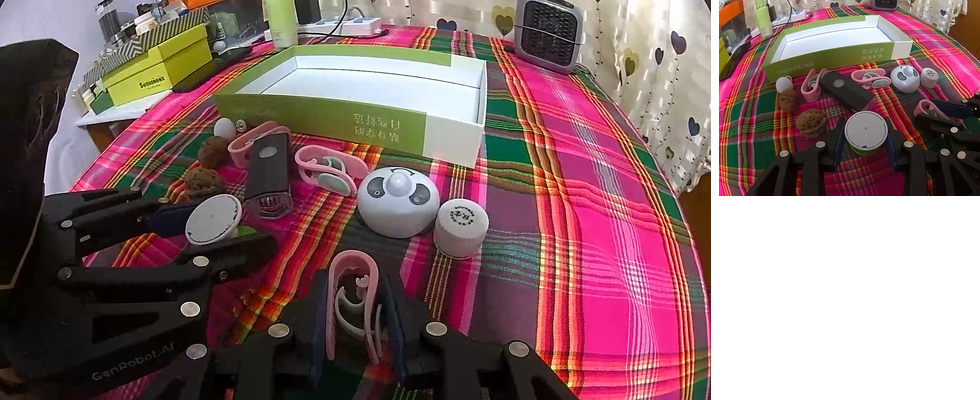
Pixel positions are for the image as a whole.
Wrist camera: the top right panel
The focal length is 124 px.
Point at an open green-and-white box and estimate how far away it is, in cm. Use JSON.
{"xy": [831, 57], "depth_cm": 16.4}
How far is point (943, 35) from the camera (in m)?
0.323
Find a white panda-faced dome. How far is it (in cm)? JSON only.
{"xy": [905, 78], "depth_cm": 15.0}
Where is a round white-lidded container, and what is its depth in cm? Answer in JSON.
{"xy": [866, 130], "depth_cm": 9.2}
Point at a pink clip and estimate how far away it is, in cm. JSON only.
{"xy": [810, 86], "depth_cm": 14.7}
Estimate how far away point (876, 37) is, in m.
0.252
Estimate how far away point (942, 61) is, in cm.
20.7
